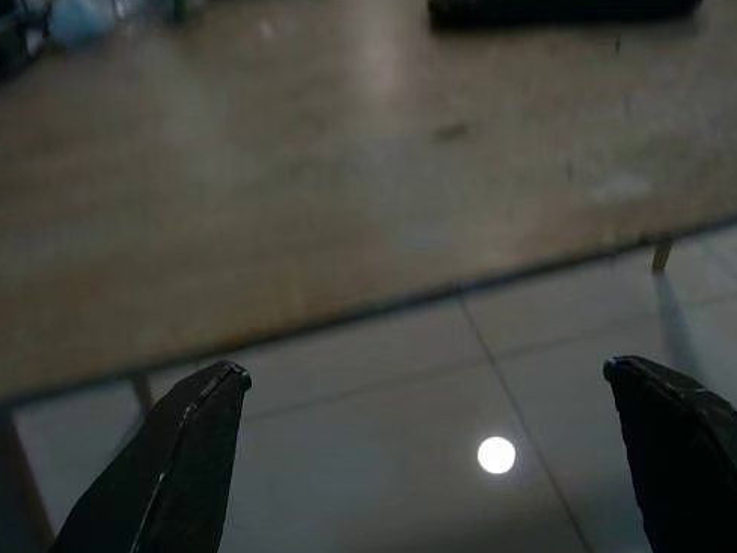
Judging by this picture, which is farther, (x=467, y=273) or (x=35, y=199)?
(x=35, y=199)

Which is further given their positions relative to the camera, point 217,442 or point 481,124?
point 481,124

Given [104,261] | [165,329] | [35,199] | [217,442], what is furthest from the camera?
[35,199]

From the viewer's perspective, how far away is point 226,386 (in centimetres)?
10.0

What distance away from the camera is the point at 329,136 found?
1.280ft

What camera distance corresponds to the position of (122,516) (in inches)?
2.74

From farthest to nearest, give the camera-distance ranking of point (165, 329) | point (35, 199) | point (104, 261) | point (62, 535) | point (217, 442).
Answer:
point (35, 199) → point (104, 261) → point (165, 329) → point (217, 442) → point (62, 535)

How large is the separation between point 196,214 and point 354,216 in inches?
3.47

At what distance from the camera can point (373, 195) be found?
330 millimetres

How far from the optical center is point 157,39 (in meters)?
0.59

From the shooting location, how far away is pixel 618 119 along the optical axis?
1.180 ft

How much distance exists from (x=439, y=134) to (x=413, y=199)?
72mm

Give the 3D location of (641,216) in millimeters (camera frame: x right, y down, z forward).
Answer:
(126, -28, 285)

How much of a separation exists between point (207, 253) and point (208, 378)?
219 mm

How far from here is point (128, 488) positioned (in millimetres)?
74

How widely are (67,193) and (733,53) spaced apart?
0.43 m

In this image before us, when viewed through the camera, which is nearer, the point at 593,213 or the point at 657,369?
the point at 657,369

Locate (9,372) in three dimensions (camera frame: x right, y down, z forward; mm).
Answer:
(-149, 40, 261)

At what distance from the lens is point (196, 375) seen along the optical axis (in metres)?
0.10

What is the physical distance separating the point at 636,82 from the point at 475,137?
0.394 feet

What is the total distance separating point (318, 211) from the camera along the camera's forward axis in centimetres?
32.5

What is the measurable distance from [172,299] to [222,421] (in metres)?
0.20

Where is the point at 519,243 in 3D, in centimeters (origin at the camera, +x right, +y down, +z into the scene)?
(6.9, -1.5, 28.2)
